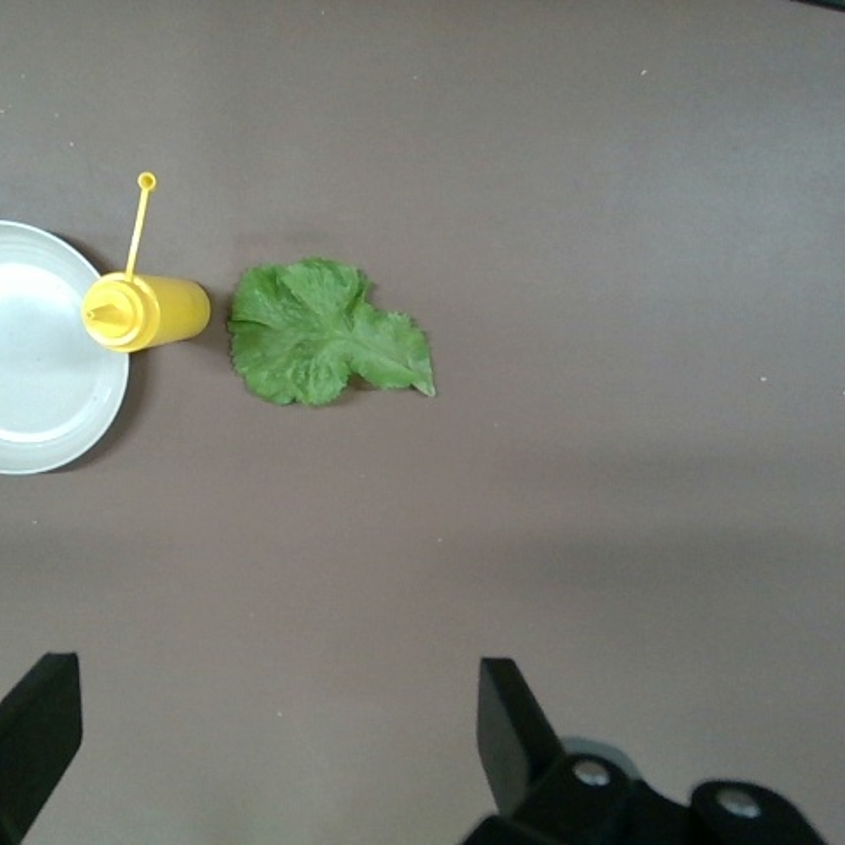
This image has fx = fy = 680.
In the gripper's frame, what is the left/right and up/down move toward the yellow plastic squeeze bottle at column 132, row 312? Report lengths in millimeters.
Go 100 mm to the left and 97 mm up.
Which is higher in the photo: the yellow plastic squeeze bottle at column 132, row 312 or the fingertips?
In the photo, the yellow plastic squeeze bottle at column 132, row 312 appears higher than the fingertips.
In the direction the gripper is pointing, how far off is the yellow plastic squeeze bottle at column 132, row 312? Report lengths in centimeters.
Roughly 24 cm.
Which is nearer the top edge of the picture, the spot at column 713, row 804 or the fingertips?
The fingertips are nearer the top of the picture than the spot at column 713, row 804.
